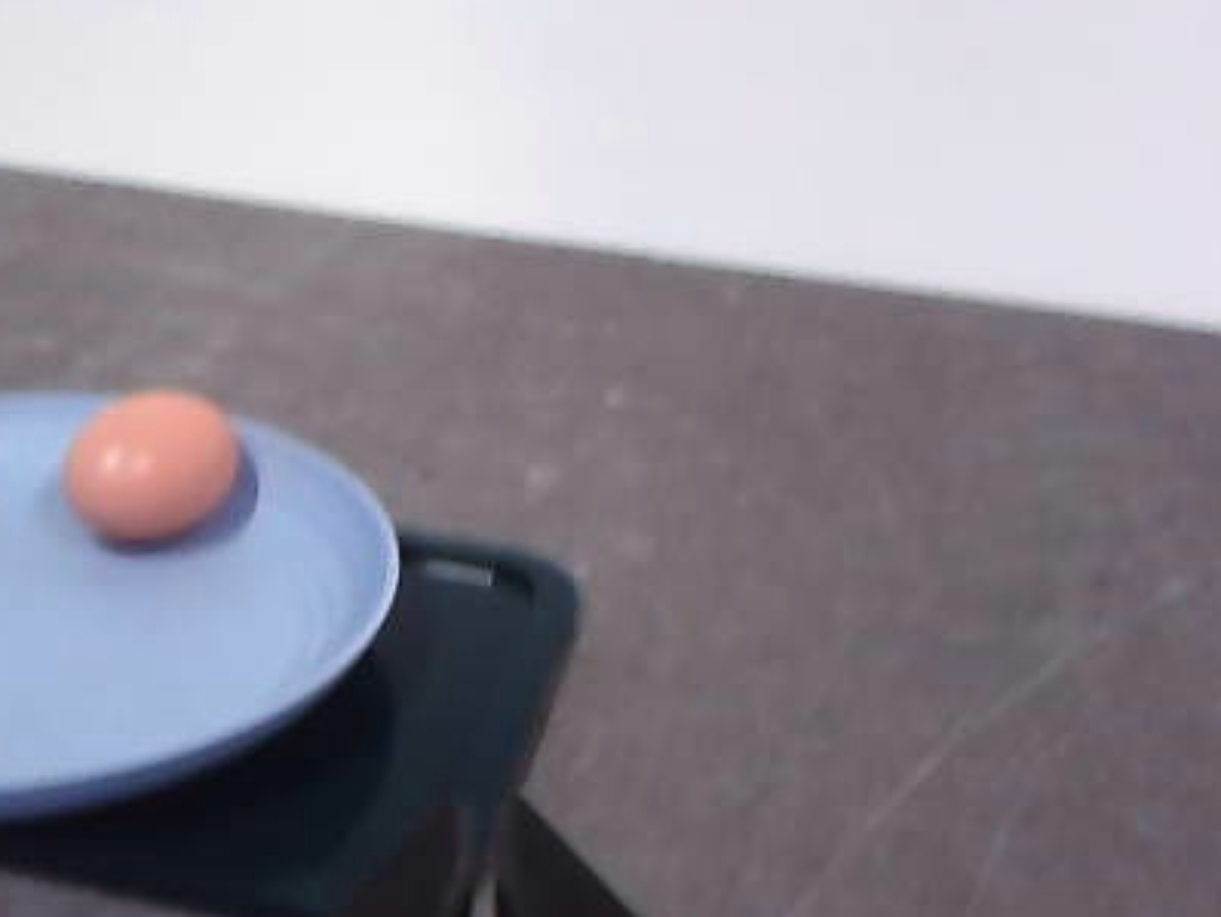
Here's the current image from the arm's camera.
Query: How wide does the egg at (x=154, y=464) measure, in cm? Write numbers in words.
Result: five centimetres
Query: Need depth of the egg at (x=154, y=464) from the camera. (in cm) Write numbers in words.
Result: forty centimetres
